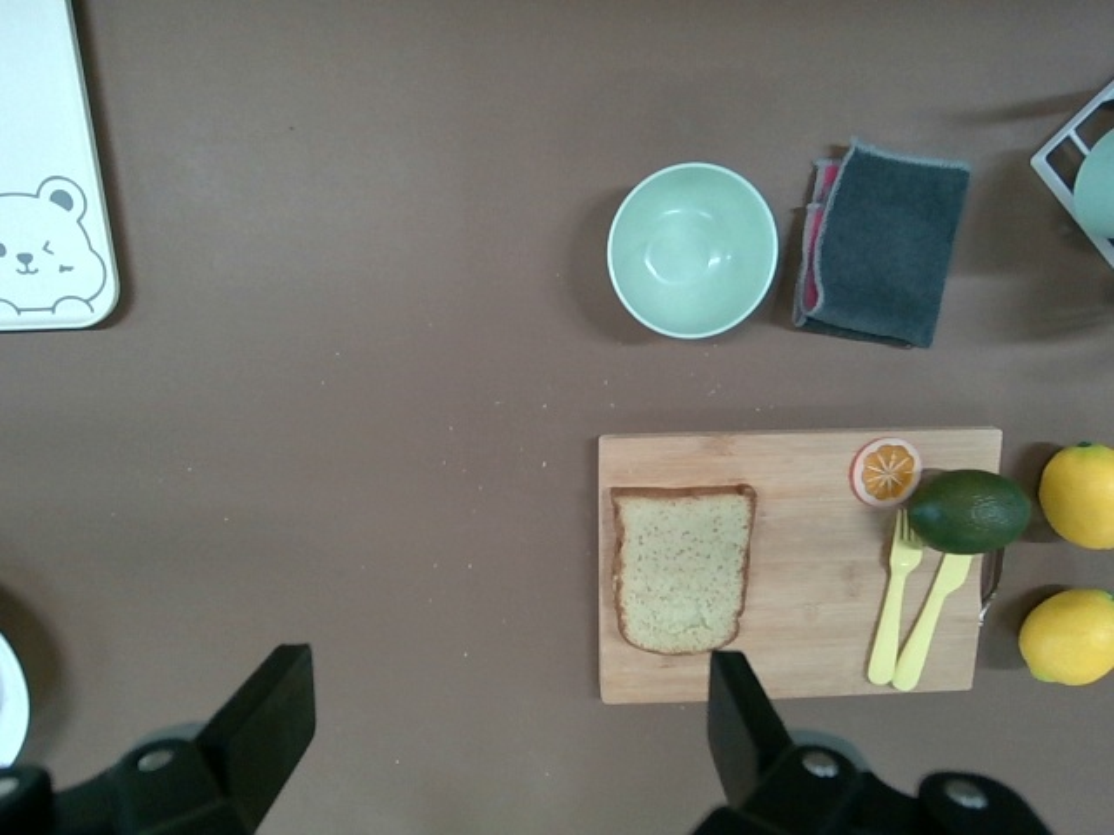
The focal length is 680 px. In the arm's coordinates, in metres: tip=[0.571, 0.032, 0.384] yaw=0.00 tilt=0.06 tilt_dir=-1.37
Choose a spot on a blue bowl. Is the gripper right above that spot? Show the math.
Blue bowl: pixel (693, 233)
Spot straight below the gripper: (537, 411)
Error right in the picture ≈ 0.119 m
Error up in the picture ≈ 0.136 m
Picture right, in the arm's axes = (cos(yaw), sin(yaw)) = (cos(0.00), sin(0.00)) = (1.000, 0.000)
Picture up, in the arm's axes = (-sin(yaw), cos(yaw)) = (0.000, 1.000)
Move = error right × picture right + error up × picture up = 0.119 × (1.000, 0.000) + 0.136 × (0.000, 1.000) = (0.119, 0.136) m
Goal = tip + move = (0.571, 0.032) + (0.119, 0.136) = (0.690, 0.168) m
Distance to move = √(0.119² + 0.136²) = 0.181 m
Lined up (within 0.02 m)? 0.181 ≥ 0.02, so no
